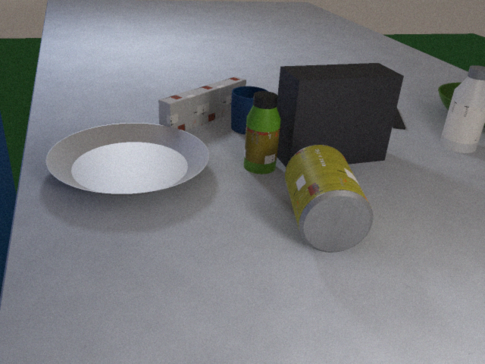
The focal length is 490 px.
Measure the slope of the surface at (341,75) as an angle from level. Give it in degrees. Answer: 1
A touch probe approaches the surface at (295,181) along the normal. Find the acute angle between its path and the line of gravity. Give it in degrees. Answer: 66
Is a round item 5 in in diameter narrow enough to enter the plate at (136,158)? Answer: yes
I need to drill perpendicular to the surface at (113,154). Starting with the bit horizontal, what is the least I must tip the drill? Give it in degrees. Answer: 90
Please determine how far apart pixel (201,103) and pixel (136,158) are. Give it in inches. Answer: 6
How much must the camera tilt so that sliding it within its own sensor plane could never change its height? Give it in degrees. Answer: 61
